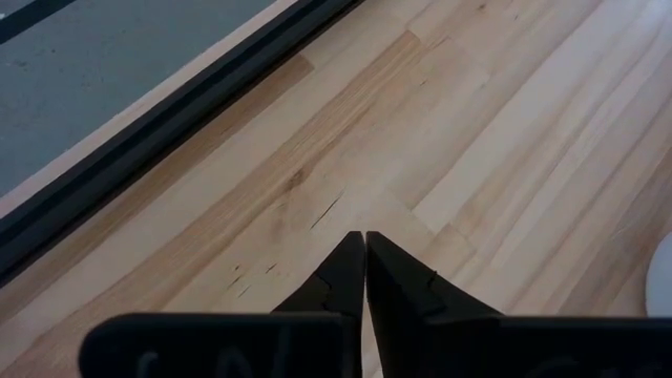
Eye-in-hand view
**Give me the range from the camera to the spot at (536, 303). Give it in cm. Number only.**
21.9

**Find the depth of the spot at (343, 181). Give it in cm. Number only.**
22.2

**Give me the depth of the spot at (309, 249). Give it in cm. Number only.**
20.8

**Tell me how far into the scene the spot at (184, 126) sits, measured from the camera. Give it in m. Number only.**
0.204

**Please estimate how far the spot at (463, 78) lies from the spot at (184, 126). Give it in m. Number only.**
0.198

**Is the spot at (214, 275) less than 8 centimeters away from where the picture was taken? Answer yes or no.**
no

